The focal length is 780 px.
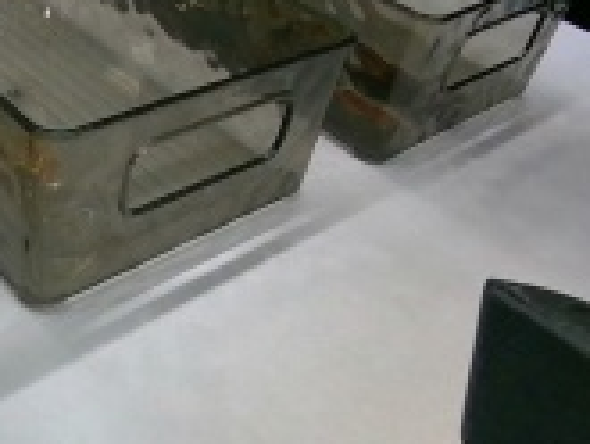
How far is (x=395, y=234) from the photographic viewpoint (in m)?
0.360

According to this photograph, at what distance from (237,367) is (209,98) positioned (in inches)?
3.68

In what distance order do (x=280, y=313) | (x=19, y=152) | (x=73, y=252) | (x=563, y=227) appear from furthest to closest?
1. (x=563, y=227)
2. (x=280, y=313)
3. (x=73, y=252)
4. (x=19, y=152)

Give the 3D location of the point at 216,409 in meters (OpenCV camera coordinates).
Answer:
(-0.026, 0.062, 0.256)

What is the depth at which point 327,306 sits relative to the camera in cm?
31.2

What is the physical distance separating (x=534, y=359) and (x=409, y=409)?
0.642 feet

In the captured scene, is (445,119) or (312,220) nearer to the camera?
(312,220)

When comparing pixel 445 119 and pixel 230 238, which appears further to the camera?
pixel 445 119

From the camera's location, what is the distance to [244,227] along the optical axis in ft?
1.105

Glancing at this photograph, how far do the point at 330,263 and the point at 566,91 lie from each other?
9.79 inches

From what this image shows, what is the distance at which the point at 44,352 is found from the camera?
0.254m

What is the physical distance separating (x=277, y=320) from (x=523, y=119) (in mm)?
239

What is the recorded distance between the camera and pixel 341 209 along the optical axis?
366 millimetres

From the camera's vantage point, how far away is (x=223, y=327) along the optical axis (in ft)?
0.941

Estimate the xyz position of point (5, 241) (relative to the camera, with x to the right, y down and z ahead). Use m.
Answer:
(-0.102, 0.007, 0.262)

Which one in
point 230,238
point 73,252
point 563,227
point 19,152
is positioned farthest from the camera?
point 563,227

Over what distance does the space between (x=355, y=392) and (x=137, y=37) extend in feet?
0.750

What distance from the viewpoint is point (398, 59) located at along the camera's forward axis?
0.373 meters

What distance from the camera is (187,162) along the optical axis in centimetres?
35.9

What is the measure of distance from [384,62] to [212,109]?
0.128 meters

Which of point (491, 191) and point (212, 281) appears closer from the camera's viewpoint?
point (212, 281)

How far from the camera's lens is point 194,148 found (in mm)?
369

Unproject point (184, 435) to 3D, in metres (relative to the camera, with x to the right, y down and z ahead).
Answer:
(-0.035, 0.068, 0.245)
